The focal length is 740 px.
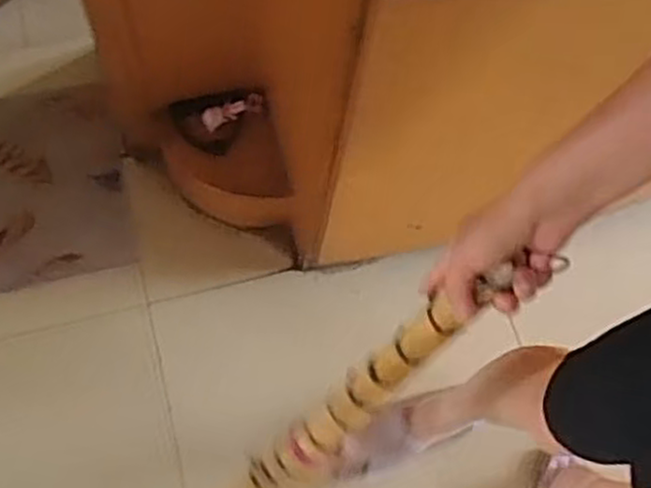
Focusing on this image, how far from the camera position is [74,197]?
1.26 metres

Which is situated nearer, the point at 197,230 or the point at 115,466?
the point at 115,466

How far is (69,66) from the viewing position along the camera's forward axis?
1387 mm

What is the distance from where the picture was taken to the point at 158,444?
1156mm

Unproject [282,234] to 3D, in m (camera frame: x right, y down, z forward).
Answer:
(-0.077, -0.017, 1.290)

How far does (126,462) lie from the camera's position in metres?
1.15

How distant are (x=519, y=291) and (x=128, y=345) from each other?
32.06 inches

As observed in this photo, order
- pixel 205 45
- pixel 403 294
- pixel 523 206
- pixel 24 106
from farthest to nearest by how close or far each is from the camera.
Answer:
pixel 24 106 → pixel 403 294 → pixel 205 45 → pixel 523 206

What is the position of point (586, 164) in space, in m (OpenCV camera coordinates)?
(0.161, -0.049, 0.466)

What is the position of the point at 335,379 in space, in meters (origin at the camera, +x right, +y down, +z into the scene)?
(0.015, 0.222, 1.215)

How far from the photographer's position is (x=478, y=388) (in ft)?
2.77

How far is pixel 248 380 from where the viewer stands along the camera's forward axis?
1.21 meters

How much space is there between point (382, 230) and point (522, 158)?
0.767 ft

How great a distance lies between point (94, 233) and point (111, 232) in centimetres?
3.1

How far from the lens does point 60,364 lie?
3.902ft

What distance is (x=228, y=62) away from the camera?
114.0cm

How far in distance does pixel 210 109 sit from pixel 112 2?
229mm

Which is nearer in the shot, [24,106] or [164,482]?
[164,482]

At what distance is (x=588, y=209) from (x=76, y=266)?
0.95 metres

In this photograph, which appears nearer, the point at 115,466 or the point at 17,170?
the point at 115,466

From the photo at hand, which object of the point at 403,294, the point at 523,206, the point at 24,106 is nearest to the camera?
the point at 523,206

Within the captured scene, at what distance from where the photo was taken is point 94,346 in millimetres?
1200

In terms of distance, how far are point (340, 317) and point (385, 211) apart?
0.25 meters
